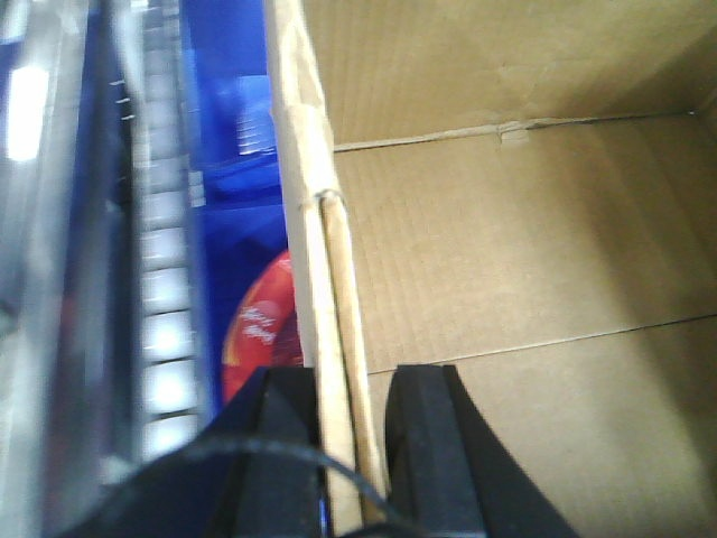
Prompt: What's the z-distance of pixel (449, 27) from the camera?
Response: 276 mm

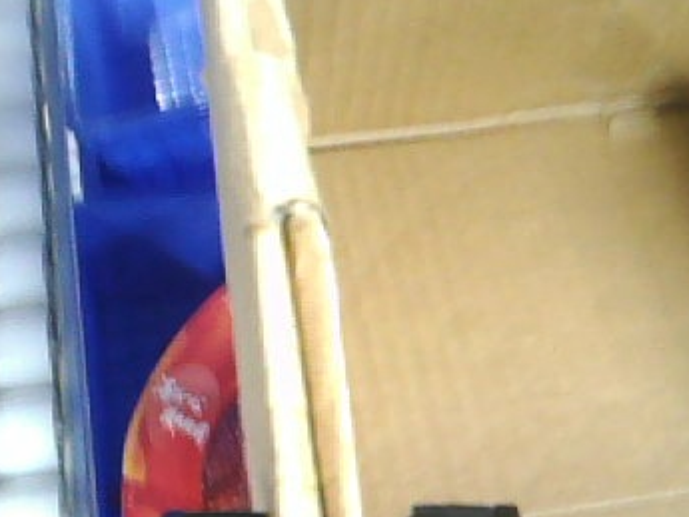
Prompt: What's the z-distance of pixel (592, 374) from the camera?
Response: 322 mm

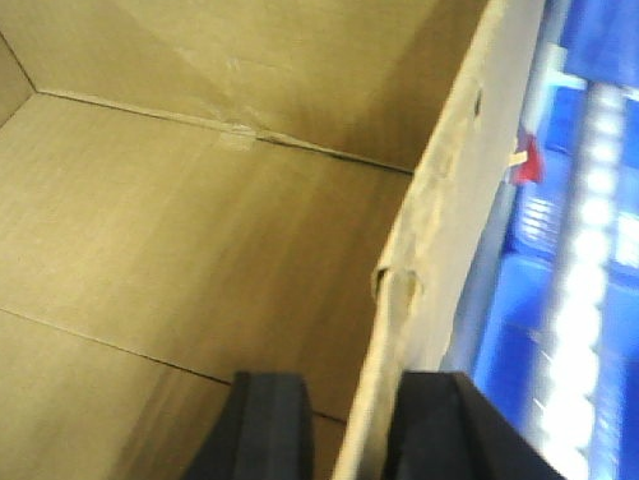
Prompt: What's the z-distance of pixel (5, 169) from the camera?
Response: 392 mm

